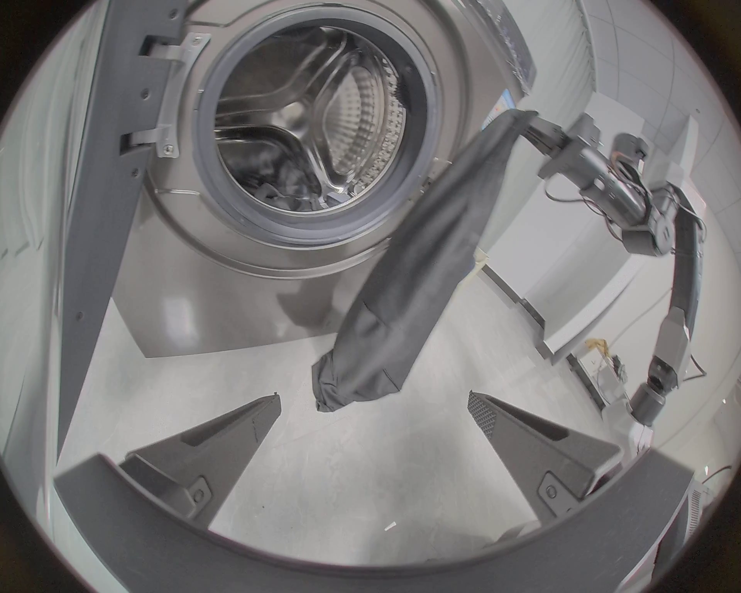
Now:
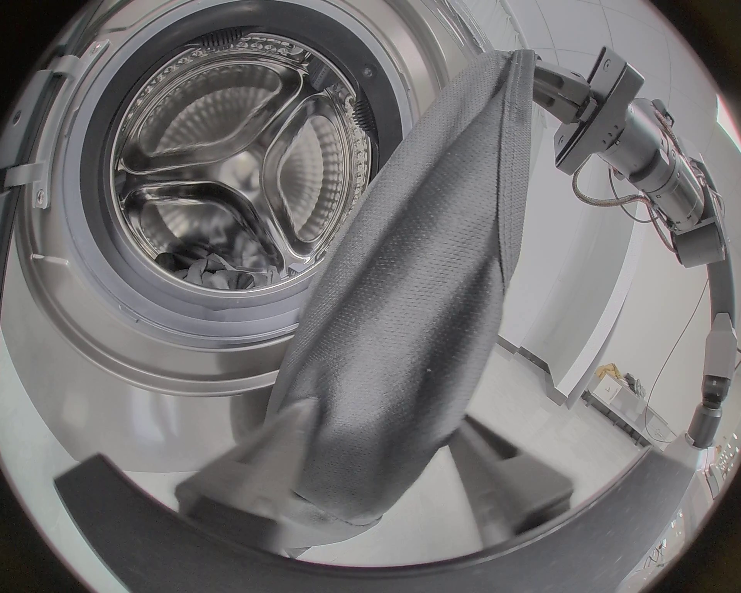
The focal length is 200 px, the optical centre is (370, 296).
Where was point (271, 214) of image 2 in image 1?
[315, 151]
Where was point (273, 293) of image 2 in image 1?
[328, 214]
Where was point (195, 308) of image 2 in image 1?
[279, 222]
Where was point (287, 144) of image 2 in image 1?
[332, 92]
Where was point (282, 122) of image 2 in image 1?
[328, 74]
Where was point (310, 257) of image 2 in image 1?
[344, 188]
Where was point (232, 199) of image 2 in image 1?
[282, 138]
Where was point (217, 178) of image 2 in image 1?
[273, 122]
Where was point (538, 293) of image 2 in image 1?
[551, 252]
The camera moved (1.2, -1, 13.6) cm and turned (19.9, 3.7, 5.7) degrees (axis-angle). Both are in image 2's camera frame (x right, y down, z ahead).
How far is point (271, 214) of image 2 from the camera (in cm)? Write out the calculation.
Match in image 1: (315, 151)
Lens distortion: too large to triangulate
Depth by eye ≈ 38.4 cm
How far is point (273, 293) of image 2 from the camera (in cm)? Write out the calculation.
Match in image 1: (328, 214)
Lens distortion: small
With the camera's turn undone = (328, 214) rotated by (-19.9, -3.7, -5.7) degrees = (314, 292)
Shift in x = 314 - 273 = 41 px
Pixels from centre = 314 - 370 = -56 px
Depth = (focal length · move right - pixels from centre · move ahead) / shift = (200 · 1.2 - (-56) · 13.6) / 41 = (240 - (-761.6)) / 41 = 1001.6 / 41 = 24.4 cm
